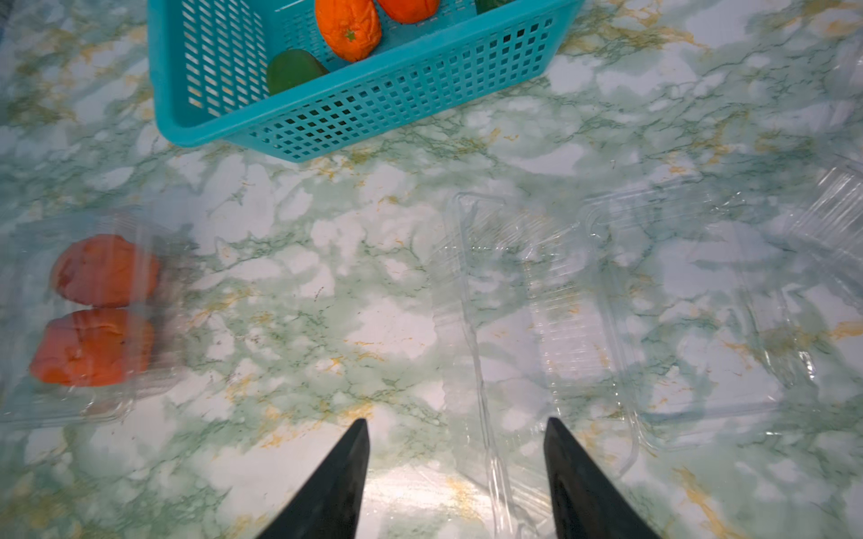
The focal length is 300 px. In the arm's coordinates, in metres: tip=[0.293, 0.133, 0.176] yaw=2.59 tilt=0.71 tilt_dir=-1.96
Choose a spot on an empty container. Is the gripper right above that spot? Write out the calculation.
Empty container: at (537, 289)
Where the gripper would land: (474, 377)
Gap right in the image: about 0.056 m
Gap up in the image: about 0.070 m
Image right, in the arm's axes = (cos(yaw), sin(yaw)) = (cos(2.59), sin(2.59)) = (-0.852, 0.524)
Image up, in the arm's axes = (-sin(yaw), cos(yaw)) = (-0.524, -0.852)
Move = gap right * image right + gap up * image up = 0.056 * (-0.852, 0.524) + 0.070 * (-0.524, -0.852) = (-0.084, -0.030) m
New position = tip + move = (0.293, 0.133) + (-0.084, -0.030) = (0.209, 0.103) m
Length of the move = sqrt((-0.084)^2 + (-0.030)^2) = 0.089 m
Lined up (within 0.02 m)? 0.089 >= 0.02, so no
